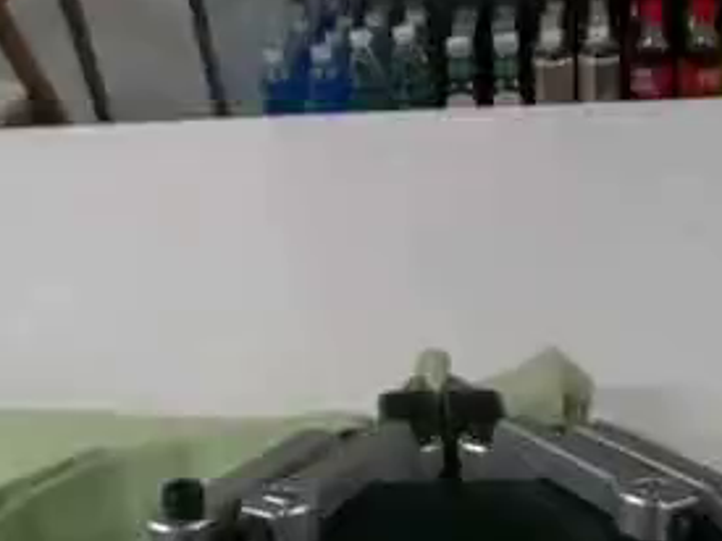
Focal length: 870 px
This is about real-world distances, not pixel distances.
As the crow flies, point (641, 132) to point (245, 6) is ninety-seven centimetres.
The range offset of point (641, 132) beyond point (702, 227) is nine centimetres.
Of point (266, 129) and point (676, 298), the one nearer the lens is point (676, 298).
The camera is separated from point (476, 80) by one hundred thirty-four centimetres.
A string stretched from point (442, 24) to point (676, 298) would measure one hundred ten centimetres.
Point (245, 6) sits one hundred thirty-seven centimetres from the camera.
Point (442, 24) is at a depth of one hundred forty-one centimetres.
